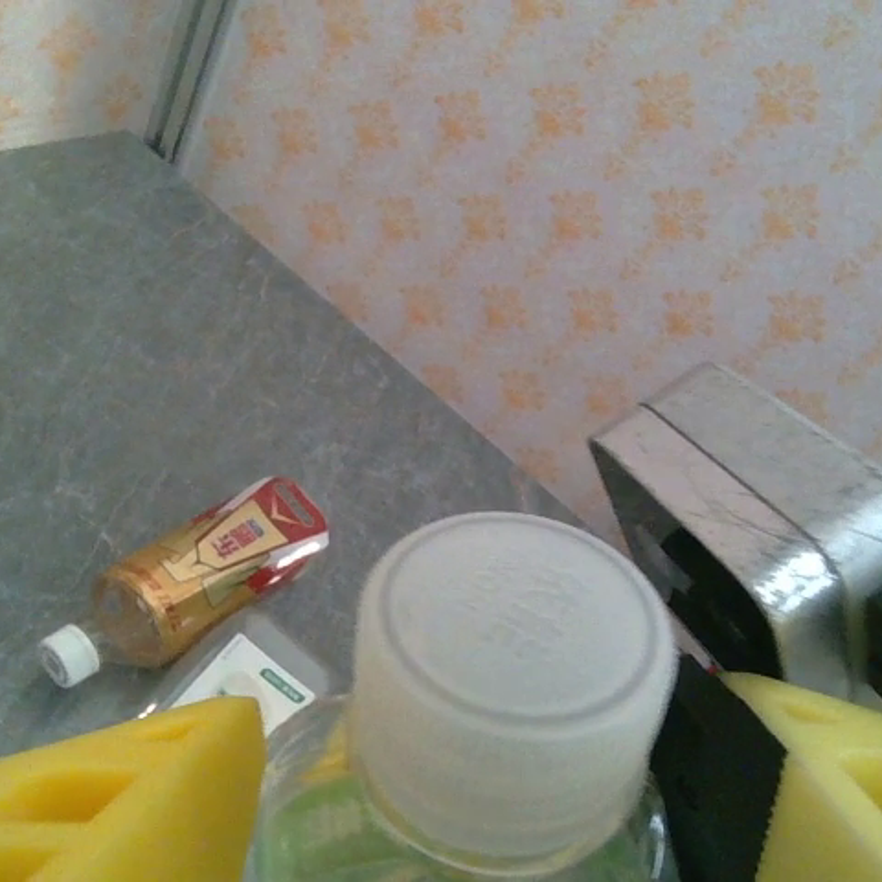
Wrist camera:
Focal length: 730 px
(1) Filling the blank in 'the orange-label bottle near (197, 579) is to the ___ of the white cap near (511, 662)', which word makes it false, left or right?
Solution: Right.
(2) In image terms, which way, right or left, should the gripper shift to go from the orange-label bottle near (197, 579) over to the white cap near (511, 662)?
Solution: Right.
